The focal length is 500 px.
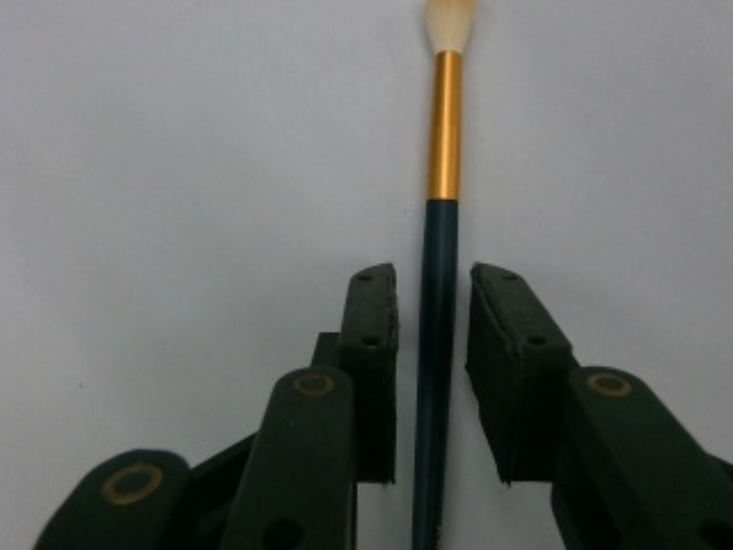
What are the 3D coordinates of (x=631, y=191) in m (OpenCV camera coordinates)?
(0.063, -0.020, 0.115)

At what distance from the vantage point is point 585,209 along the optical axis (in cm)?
11.5

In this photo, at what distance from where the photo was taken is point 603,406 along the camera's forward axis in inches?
2.44

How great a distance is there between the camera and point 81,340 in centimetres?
11.9

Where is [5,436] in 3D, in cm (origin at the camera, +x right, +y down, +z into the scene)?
(-8.3, 3.7, 11.8)

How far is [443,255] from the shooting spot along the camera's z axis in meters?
0.096

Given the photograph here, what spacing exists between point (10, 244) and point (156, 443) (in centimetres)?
5.9

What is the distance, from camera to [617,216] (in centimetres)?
11.5

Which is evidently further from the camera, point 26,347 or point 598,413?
point 26,347

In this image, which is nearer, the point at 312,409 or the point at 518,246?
the point at 312,409

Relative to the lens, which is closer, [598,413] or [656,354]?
[598,413]

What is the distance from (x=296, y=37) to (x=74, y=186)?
2.55 inches

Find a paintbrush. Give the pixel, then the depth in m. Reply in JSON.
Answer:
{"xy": [445, 113], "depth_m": 0.114}

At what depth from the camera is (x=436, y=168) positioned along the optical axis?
10.9 centimetres

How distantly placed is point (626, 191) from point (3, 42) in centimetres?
15.7

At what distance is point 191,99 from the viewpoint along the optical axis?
0.404 ft

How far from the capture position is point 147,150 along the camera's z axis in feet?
0.402

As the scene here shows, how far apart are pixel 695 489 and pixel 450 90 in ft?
0.311
